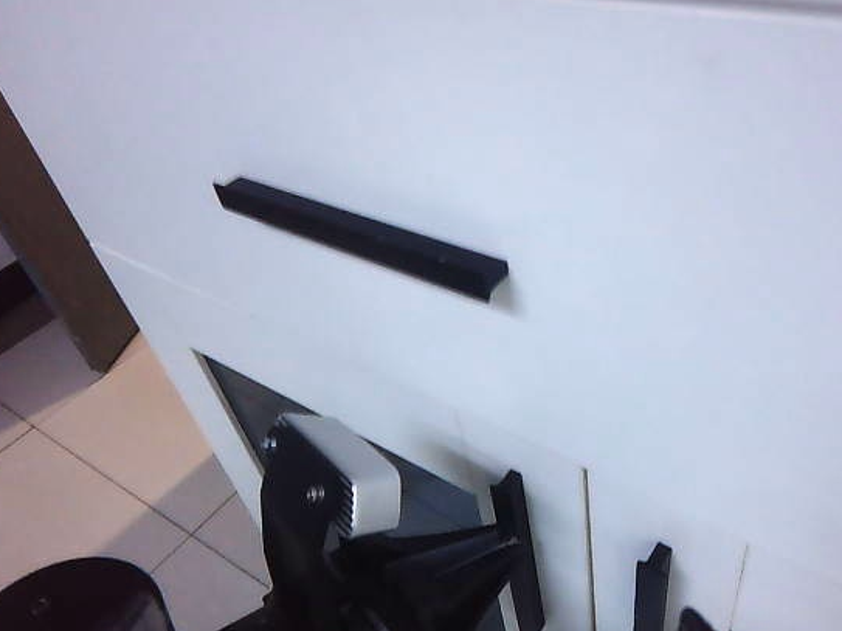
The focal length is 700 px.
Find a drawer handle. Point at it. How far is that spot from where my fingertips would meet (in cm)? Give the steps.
Where the fingertips would meet: at (415, 619), depth ≈ 9.6 cm
Drawer handle: at (365, 239), depth ≈ 26.8 cm
Ahead = object depth − fingertip depth = 26.8 − 9.6 = 17.2 cm
Right of the fingertips ≈ -3.6 cm
Down from the fingertips ≈ -7.7 cm
Straight-line distance = √(ahead² + right² + down²) = √(17.2² + (-3.6)² + (-7.7)²) = 19.2 cm
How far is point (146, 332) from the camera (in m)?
0.50
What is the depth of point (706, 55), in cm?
16.5
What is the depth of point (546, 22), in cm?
18.3
